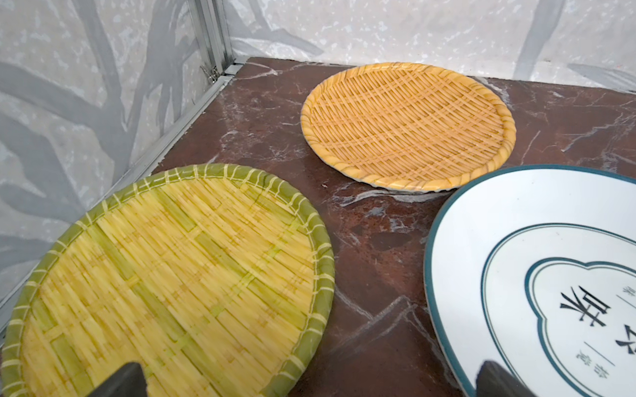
Find the distance between pixel 292,74 and the camera.
39.4 centimeters
Find the distance between pixel 239,362 and the camera.
16.6 centimeters
Find the distance between pixel 191,229 and the camera.
22.7 centimeters
Find the distance between pixel 103,327 and the camera.
18.0 centimeters
Find the distance between pixel 38,177 and the camera.
27.6 centimeters
